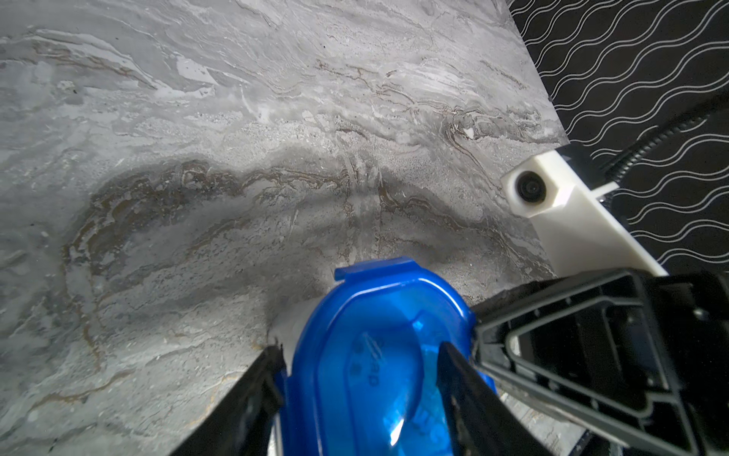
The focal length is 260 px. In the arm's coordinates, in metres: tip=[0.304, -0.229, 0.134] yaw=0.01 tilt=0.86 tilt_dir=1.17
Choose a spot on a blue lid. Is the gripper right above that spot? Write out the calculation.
Blue lid: at (363, 395)
Where the gripper would land: (294, 327)
Offset right in the picture ≈ 0.004 m
Offset up in the picture ≈ -0.012 m
Picture right, in the arm's axes = (cos(yaw), sin(yaw)) = (cos(0.01), sin(0.01)) = (1.000, 0.010)
Picture up, in the arm's axes = (-sin(yaw), cos(yaw)) = (-0.010, 1.000)
Move = offset right × picture right + offset up × picture up = 0.004 × (1.000, 0.010) + (-0.012) × (-0.010, 1.000) = (0.004, -0.012) m
Goal = tip + move = (0.304, -0.229) + (0.004, -0.012) = (0.308, -0.241) m
Length of the move = √(0.004² + (-0.012)²) = 0.013 m
Lined up (within 0.02 m)? 0.013 < 0.02, so yes
